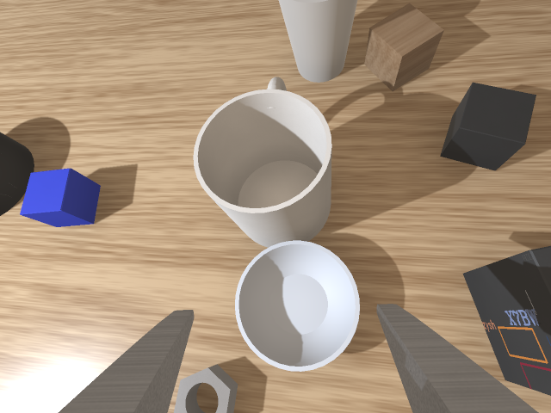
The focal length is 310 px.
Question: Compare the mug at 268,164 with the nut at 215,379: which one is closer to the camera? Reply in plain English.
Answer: The nut is closer.

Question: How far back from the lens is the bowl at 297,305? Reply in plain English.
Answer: That's 9.8 in.

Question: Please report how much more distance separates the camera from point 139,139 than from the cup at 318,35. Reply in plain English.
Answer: The gap is 2.9 in.

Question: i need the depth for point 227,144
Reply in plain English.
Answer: It's about 9.3 in away.

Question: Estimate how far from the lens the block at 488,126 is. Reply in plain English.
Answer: The camera is 9.1 in from the block at 488,126.

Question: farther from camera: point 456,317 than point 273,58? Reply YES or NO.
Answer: NO.

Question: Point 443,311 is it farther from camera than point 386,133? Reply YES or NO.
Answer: NO.

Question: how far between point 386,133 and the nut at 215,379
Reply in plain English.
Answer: They're about 9.9 in apart.

